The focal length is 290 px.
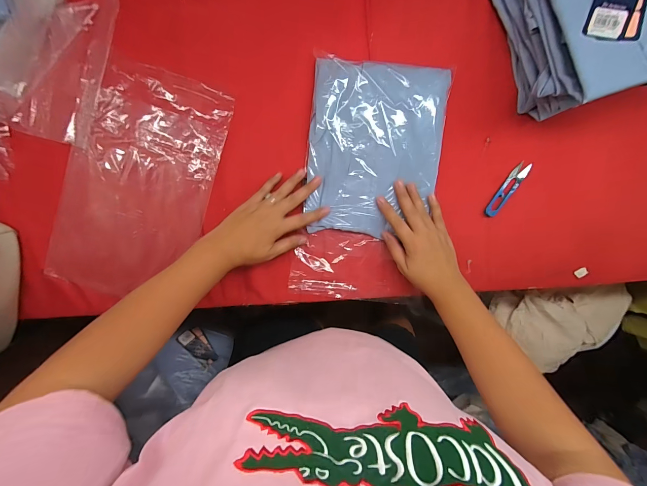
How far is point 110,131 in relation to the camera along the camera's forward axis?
469mm

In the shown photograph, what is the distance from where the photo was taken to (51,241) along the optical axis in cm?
48.9

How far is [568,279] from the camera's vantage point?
51.2 centimetres

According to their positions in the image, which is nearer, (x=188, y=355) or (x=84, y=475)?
(x=84, y=475)

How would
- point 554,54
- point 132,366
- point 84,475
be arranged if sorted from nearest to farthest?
point 84,475
point 132,366
point 554,54

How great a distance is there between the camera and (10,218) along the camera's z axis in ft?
1.593

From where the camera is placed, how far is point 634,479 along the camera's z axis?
31.42 inches

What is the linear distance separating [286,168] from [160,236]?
0.240m

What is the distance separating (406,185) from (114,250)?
1.622ft

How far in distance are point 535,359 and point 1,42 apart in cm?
116.5

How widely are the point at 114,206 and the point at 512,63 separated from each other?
67.7 centimetres

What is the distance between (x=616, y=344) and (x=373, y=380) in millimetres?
1593

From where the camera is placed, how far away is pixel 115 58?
17.81 inches

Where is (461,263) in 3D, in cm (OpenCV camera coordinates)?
(24.2, 3.5, 51.3)

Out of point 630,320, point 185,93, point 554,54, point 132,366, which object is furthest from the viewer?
point 630,320

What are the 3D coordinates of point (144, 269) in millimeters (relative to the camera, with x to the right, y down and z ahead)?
(-303, 45, 500)

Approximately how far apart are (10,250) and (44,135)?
194 millimetres

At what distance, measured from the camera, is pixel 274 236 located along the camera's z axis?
449 millimetres

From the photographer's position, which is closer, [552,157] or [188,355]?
[552,157]

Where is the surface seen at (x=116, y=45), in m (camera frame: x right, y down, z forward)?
(-0.313, -0.298, 0.447)

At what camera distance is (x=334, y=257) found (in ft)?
1.642

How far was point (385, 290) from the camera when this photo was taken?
50.8 cm
